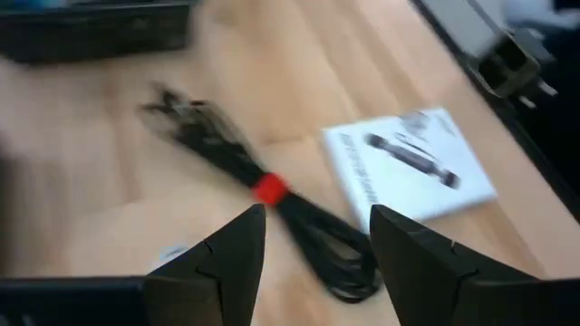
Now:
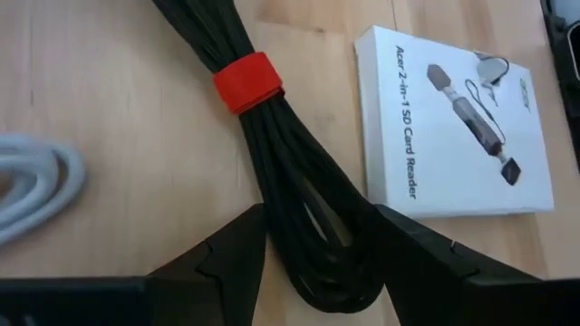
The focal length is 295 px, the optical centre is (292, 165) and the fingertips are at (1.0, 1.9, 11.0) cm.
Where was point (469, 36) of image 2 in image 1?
[401, 103]
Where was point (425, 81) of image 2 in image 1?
[367, 147]
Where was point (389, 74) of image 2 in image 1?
[342, 152]
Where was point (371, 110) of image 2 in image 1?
[340, 177]
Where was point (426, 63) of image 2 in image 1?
[364, 136]
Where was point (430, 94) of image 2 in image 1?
[373, 153]
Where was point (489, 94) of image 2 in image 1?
[417, 136]
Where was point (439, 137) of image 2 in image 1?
[387, 175]
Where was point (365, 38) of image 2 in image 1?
[323, 136]
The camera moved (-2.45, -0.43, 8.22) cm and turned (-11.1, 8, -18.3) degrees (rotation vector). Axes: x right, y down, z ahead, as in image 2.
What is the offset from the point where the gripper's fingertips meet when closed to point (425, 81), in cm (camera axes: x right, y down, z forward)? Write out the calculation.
In image 1: (367, 147)
Lens distortion: small
With the camera's turn undone = (367, 147) rotated by (11.1, -8, 18.3) degrees = (337, 109)
Parallax in x = 337 - 425 = -88 px
Pixels from centre = 337 - 292 = 45 px
Depth = (focal length * move right - pixels from centre * move ahead) / parallax = (295 * (-2.45) - 45 * 8.22) / (-88) = (-722.75 - 369.9) / (-88) = -1092.65 / (-88) = 12.4 cm
Right of the camera = (x - centre x) * depth / focal length = (425 - 292) * 12.4 / 295 = 5.6 cm
Down from the camera = (y - centre y) * depth / focal length = (81 - 165) * 12.4 / 295 = -3.5 cm
From the fingertips = (right, down, depth) - fingertips = (5.6, -3.5, 12.4) - (1.0, 1.9, 11.0) = (4.6, -5.4, 1.4) cm
Between the fingers? no
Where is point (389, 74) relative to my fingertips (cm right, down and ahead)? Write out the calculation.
In image 1: (342, 152)
Lens distortion: small
With the camera's turn undone = (342, 152) rotated by (11.1, -8, 18.3) degrees = (312, 105)
Parallax in x = 312 - 389 = -77 px
Pixels from centre = 312 - 292 = 20 px
Depth = (focal length * move right - pixels from centre * move ahead) / parallax = (295 * (-2.45) - 20 * 8.22) / (-77) = (-722.75 - 164.4) / (-77) = -887.15 / (-77) = 11.5 cm
Right of the camera = (x - centre x) * depth / focal length = (389 - 292) * 11.5 / 295 = 3.8 cm
Down from the camera = (y - centre y) * depth / focal length = (74 - 165) * 11.5 / 295 = -3.5 cm
From the fingertips = (right, down, depth) - fingertips = (3.8, -3.5, 11.5) - (1.0, 1.9, 11.0) = (2.8, -5.4, 0.5) cm
Between the fingers? no
